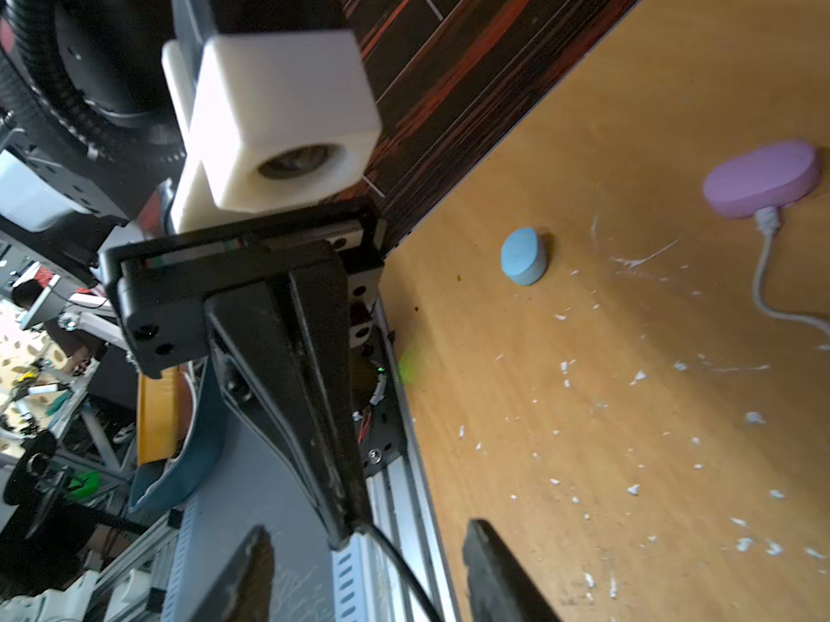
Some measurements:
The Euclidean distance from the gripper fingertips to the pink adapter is 37 cm.
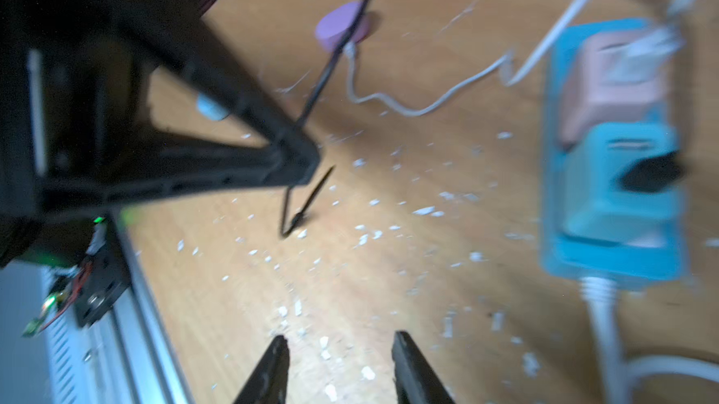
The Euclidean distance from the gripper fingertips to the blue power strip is 15 cm.
